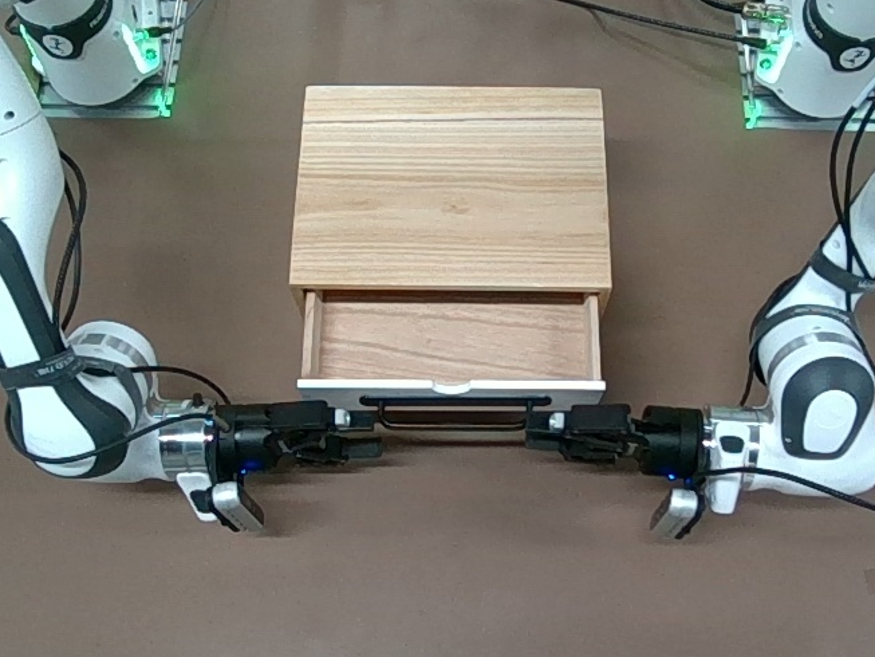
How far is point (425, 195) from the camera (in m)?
0.974
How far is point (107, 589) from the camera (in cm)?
104.4
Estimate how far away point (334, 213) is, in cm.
96.5
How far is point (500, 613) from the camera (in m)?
1.037
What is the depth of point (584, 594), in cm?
104.5
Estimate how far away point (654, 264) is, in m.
1.191
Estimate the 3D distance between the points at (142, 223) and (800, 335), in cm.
86.6
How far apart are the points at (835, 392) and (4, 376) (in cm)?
74.4
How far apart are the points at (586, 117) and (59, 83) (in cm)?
75.6
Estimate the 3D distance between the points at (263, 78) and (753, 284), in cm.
76.3
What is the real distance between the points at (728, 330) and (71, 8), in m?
0.948
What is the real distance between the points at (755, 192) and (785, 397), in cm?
50.2
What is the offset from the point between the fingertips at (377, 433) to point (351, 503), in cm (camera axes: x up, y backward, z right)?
-8.9, -12.8, -4.2
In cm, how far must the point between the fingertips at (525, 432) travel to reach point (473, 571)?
21.8
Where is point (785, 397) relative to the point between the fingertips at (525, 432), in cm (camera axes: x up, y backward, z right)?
3.5, 9.8, 23.9
